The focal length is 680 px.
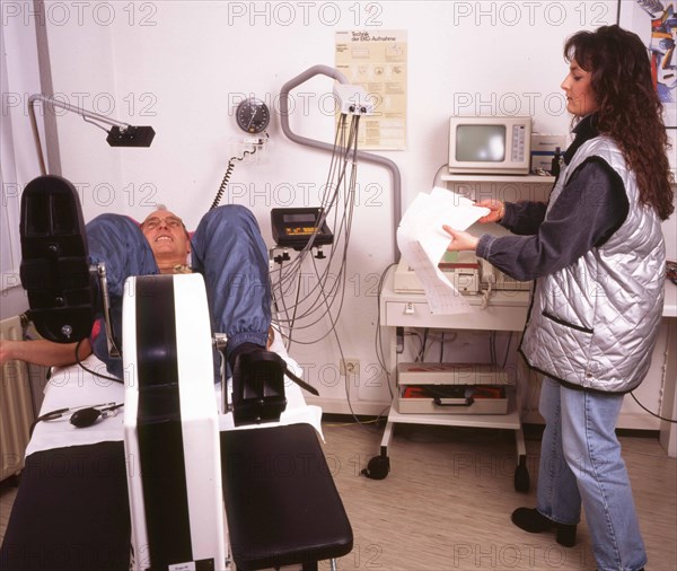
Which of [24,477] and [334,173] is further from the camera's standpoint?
[334,173]

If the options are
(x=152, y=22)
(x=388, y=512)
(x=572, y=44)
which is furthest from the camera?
(x=152, y=22)

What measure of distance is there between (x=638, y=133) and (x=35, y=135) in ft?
5.82

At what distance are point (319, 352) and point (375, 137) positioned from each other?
0.96m

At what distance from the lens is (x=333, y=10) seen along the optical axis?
2666 millimetres

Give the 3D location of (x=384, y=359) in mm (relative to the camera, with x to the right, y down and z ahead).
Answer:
(200, 323, 2975)

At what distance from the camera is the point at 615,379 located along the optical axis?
1.76 metres

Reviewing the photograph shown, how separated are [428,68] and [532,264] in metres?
1.25

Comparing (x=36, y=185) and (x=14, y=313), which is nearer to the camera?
(x=36, y=185)

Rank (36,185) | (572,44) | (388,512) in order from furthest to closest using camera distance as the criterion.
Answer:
(388,512) → (572,44) → (36,185)

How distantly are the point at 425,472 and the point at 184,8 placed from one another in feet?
6.77

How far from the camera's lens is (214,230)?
186cm

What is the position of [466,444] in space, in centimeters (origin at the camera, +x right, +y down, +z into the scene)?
(52, 64, 276)

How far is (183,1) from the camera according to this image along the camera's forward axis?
276 centimetres

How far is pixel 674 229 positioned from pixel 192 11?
2.09 metres

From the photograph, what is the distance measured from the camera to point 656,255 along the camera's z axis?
1.73 m

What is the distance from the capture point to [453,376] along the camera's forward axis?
2623 mm

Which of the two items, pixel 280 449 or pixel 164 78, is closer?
pixel 280 449

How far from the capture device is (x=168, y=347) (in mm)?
1043

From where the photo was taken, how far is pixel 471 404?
259cm

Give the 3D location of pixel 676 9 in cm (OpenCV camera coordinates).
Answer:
(122, -99, 245)

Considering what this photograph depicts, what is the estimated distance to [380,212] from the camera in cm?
281

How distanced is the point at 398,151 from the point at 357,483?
4.26ft
